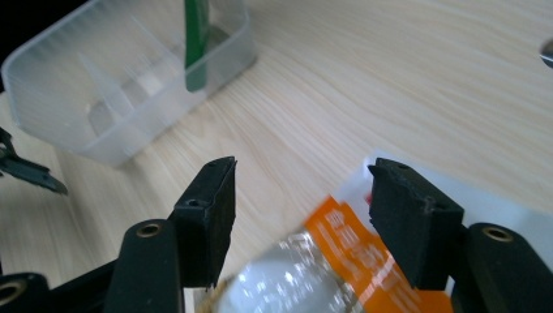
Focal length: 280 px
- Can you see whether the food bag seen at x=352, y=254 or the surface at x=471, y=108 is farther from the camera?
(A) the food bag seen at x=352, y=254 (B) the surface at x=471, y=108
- (B) the surface at x=471, y=108
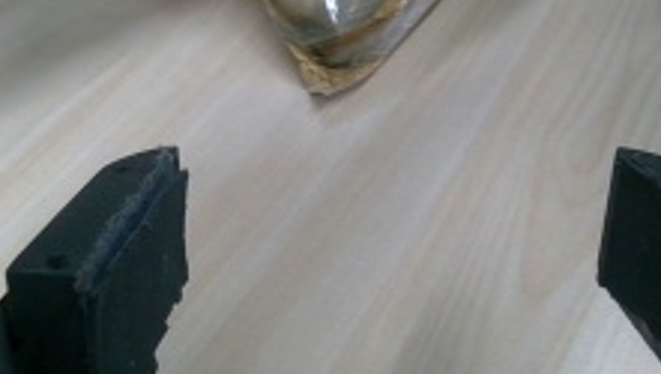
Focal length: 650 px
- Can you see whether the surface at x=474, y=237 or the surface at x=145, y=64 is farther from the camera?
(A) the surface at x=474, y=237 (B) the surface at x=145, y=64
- (B) the surface at x=145, y=64
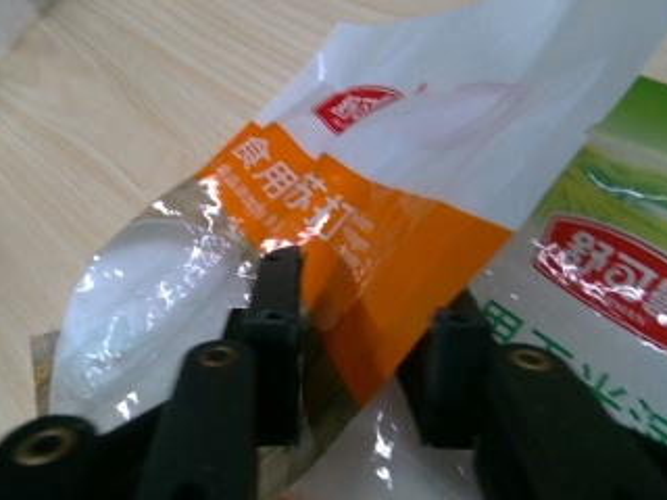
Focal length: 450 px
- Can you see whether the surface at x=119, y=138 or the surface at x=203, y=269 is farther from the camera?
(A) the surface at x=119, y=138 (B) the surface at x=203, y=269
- (A) the surface at x=119, y=138
